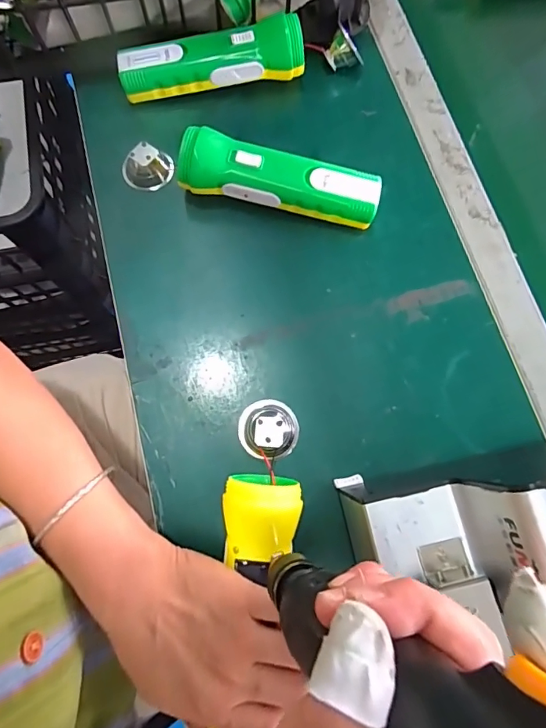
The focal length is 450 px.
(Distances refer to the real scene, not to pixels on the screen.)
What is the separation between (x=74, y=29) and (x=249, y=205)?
22.4cm

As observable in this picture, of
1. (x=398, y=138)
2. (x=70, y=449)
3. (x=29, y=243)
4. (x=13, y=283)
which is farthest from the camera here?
(x=13, y=283)

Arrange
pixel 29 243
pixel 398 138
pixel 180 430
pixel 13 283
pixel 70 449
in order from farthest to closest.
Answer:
pixel 13 283 → pixel 29 243 → pixel 398 138 → pixel 180 430 → pixel 70 449

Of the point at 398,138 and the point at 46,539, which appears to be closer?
the point at 46,539

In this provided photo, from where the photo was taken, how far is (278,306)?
1.214 ft

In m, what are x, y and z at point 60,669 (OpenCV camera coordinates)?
(-0.109, 0.153, 0.249)

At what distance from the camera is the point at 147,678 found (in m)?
0.267

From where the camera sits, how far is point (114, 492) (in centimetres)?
29.1

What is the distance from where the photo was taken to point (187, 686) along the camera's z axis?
266 millimetres

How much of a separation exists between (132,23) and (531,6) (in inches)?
17.79

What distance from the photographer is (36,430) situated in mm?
281

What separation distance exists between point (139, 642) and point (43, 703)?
0.162ft

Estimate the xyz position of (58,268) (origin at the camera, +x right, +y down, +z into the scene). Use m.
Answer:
(-0.283, -0.130, 0.581)

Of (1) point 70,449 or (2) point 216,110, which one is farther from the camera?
(2) point 216,110

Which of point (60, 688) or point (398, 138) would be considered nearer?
point (60, 688)

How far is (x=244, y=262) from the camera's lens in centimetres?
37.5

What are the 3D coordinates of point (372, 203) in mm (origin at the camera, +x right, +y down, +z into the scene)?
(79, -130, 346)

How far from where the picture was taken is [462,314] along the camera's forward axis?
368mm

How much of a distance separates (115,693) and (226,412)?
213 mm

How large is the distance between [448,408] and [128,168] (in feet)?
1.106

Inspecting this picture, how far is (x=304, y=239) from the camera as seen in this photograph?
37.3 cm

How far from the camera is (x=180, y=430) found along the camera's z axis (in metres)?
0.346

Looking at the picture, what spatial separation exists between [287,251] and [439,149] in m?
0.178
